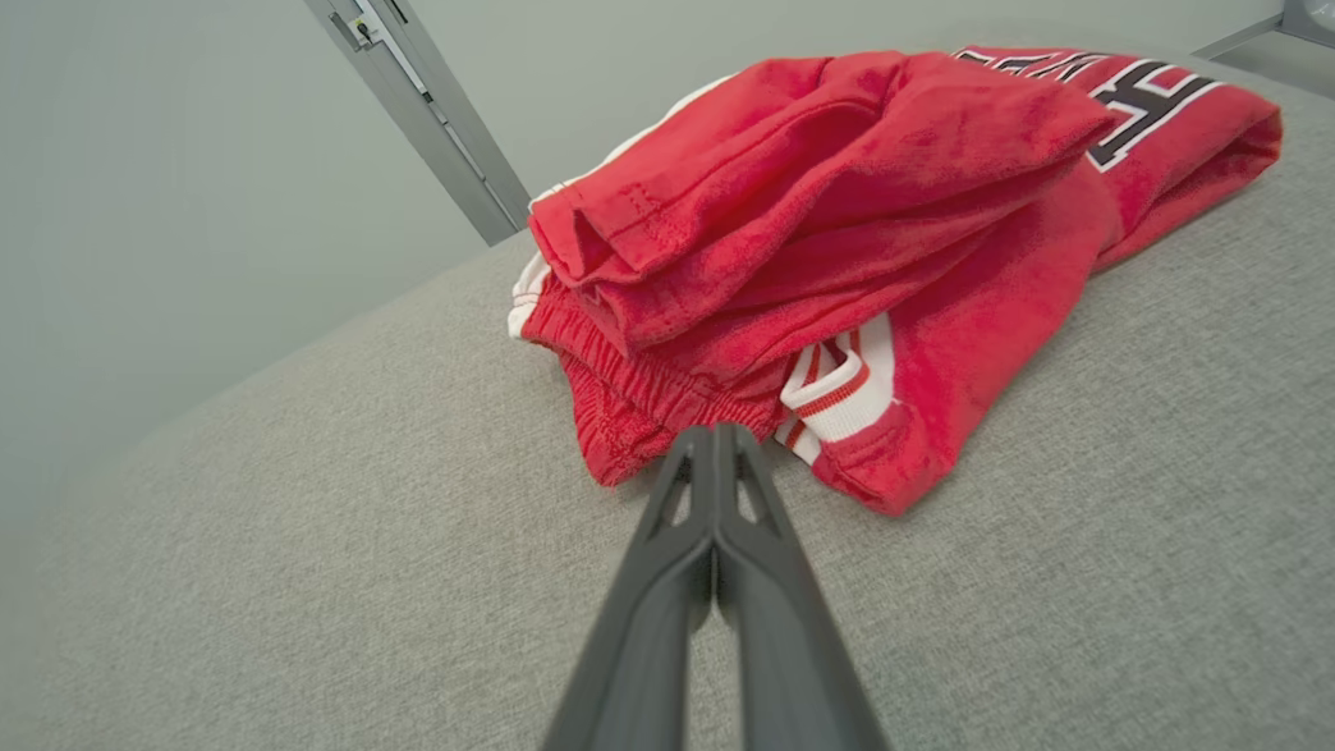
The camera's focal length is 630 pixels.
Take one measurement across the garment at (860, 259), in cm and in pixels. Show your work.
Physical size ≈ 21.8 cm
Edge pixels: (581, 448), (1154, 61)
Size in pixels = √((1154 − 581)² + (448 − 61)²) = 691 px
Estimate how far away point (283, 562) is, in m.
0.246
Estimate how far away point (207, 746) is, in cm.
20.1
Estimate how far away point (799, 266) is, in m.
0.164
